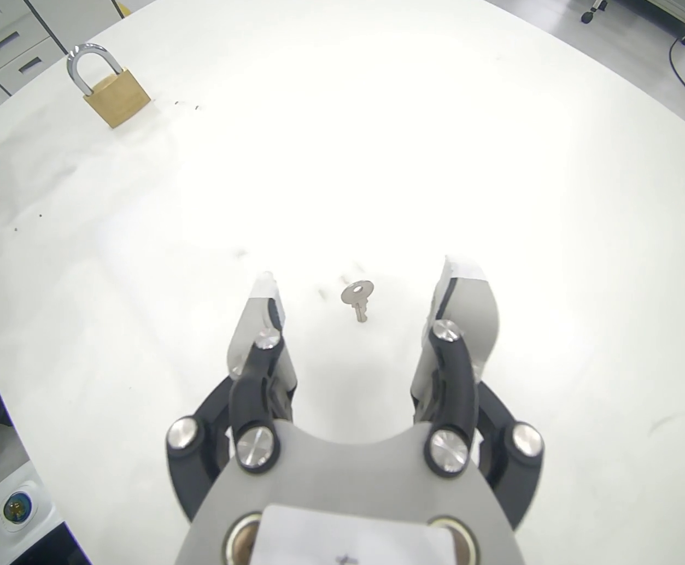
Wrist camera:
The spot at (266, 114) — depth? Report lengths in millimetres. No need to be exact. 216 millimeters.
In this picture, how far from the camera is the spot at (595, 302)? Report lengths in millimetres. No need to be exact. 163 millimeters.
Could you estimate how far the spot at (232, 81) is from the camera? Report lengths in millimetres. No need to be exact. 231 millimeters.
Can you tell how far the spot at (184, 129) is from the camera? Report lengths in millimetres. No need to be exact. 214 millimeters.
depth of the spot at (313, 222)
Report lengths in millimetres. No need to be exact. 183 millimeters.
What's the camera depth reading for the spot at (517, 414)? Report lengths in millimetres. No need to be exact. 146 millimeters.
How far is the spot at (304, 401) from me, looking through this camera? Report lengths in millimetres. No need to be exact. 151 millimeters.
